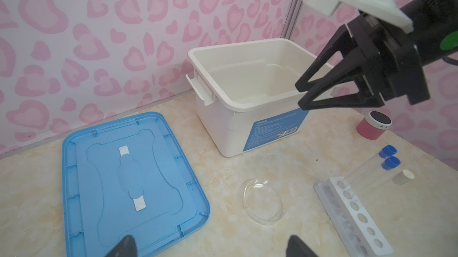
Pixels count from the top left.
**Question:** Determine if the petri dish at 262,201 sits right or left of the blue lid at 133,190 in the picture.
1) right
2) left
**Answer:** 1

**Question:** Is 0.6 m forward too far, in the sense that the gripper's fingertips would go past the petri dish at 262,201?
1) No
2) Yes
**Answer:** 2

